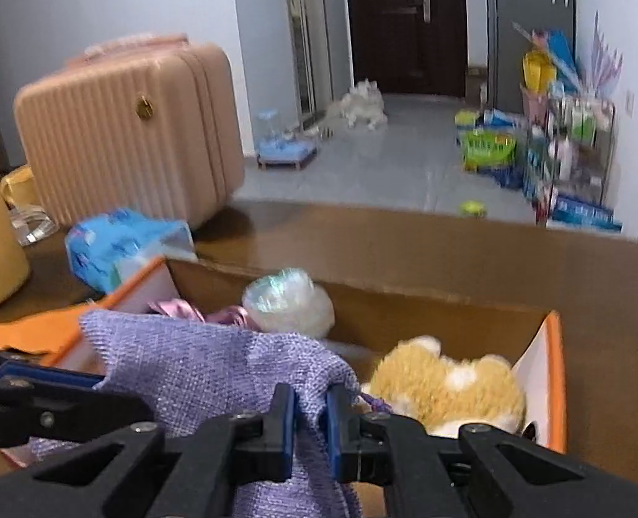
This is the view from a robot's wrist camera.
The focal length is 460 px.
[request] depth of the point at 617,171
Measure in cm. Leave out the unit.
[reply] 154.4
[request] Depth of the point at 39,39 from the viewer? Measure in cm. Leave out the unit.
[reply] 290.0
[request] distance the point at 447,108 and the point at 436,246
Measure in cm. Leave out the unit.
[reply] 395.8
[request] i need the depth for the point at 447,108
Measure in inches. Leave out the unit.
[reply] 159.7
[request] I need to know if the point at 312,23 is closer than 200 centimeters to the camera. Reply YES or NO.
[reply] NO
